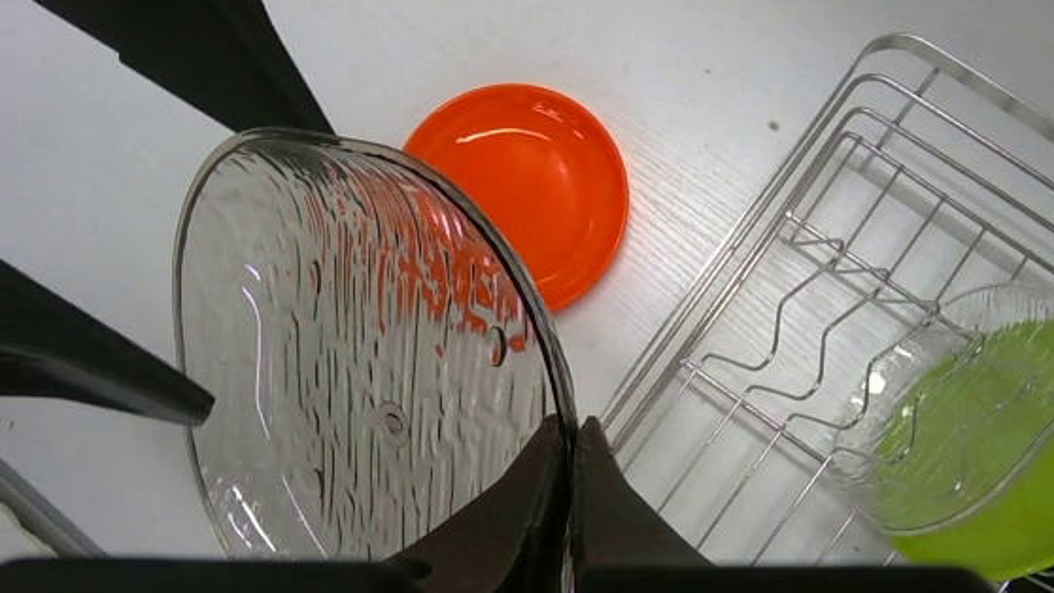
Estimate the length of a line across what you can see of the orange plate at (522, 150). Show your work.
Physical size ≈ 14.2 cm
Edges: (464, 94), (613, 257)
Apparent size = sqrt((613 - 464)^2 + (257 - 94)^2) = 221 px
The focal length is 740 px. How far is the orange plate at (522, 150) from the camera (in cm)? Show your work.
Distance from the camera = focal length * physical size / apparent size = 740 * 14.2 / 221 = 47.5 cm
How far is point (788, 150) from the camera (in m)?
0.464
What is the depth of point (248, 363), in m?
0.211
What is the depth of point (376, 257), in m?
0.176
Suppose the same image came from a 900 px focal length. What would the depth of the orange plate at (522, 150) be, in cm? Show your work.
Distance from the camera = focal length * physical size / apparent size = 900 * 14.2 / 221 = 57.8 cm
